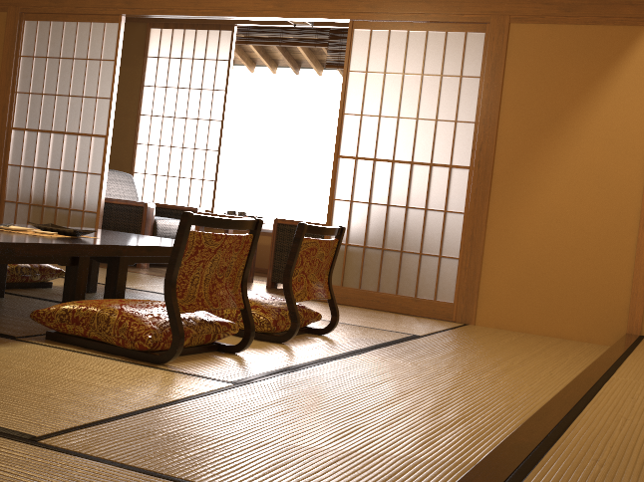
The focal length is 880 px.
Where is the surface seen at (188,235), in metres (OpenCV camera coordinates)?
(-0.47, -0.02, 3.11)

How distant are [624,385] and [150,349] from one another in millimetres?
1716

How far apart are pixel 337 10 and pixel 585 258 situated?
7.75 feet

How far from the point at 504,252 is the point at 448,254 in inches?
122

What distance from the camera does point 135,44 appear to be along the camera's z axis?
877 centimetres

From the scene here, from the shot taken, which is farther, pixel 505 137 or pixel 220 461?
pixel 505 137

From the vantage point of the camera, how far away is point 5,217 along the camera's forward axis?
10.8m

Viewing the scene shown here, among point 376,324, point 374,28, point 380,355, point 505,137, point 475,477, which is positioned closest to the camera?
point 475,477

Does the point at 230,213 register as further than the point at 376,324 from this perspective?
Yes

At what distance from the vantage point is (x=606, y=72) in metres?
5.31

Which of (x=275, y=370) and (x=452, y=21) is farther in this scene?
(x=452, y=21)

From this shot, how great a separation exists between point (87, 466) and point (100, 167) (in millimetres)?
8743

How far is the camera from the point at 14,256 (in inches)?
138

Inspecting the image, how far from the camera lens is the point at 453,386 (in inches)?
131

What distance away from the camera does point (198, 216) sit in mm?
3135

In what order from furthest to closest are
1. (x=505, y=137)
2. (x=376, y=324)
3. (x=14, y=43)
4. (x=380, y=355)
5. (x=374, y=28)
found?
1. (x=14, y=43)
2. (x=374, y=28)
3. (x=505, y=137)
4. (x=376, y=324)
5. (x=380, y=355)

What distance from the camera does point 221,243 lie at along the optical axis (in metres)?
3.27

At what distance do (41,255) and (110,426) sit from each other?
1.39 m

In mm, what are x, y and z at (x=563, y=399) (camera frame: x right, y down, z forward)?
(765, 503, 2781)

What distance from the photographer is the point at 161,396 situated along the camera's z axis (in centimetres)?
263

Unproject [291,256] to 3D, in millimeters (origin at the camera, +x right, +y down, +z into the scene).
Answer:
(-133, 68, 3901)

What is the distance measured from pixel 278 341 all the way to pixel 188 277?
85cm

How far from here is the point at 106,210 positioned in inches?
284
